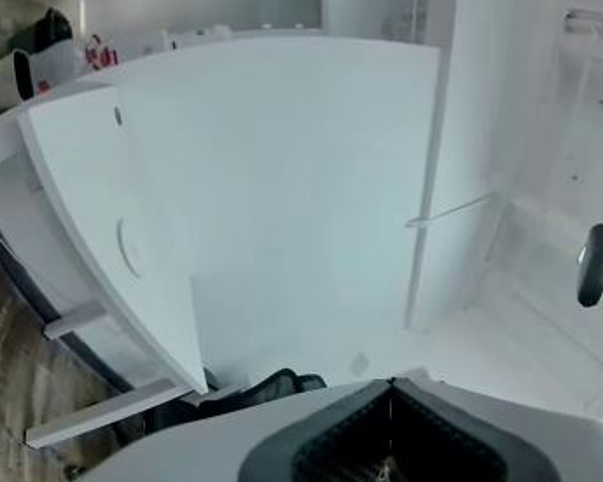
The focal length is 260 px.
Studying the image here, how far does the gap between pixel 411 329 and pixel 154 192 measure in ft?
7.754

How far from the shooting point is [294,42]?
0.946 meters

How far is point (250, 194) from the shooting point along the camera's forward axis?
1231 mm

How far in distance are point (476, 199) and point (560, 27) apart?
1.661 metres

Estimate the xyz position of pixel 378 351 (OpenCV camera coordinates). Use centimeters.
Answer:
(72.1, 113.1, 245.9)

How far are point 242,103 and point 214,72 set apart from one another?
159 mm

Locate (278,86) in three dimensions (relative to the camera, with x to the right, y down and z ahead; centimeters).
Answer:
(-12.1, -62.1, 102.5)

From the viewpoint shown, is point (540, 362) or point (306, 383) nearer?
point (306, 383)

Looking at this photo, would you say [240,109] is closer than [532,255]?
Yes

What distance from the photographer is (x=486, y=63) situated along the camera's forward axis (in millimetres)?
1135

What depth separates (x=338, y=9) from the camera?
7.905 ft

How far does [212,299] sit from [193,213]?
1.598ft

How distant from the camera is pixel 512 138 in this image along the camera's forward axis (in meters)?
1.538

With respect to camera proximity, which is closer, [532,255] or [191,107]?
[191,107]

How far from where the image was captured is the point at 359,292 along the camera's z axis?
1856 mm

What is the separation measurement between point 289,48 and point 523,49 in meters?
1.594

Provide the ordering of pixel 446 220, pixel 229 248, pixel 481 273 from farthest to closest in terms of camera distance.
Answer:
pixel 481 273, pixel 446 220, pixel 229 248

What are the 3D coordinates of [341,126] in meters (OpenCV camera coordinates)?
(0.167, -0.543, 1.195)

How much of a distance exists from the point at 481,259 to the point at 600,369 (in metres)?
1.695

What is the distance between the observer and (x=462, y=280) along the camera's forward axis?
2287 mm

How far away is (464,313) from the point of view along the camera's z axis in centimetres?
254.9

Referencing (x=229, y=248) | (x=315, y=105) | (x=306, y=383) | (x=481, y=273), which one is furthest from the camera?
(x=481, y=273)

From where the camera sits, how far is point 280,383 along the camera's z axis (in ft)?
4.992
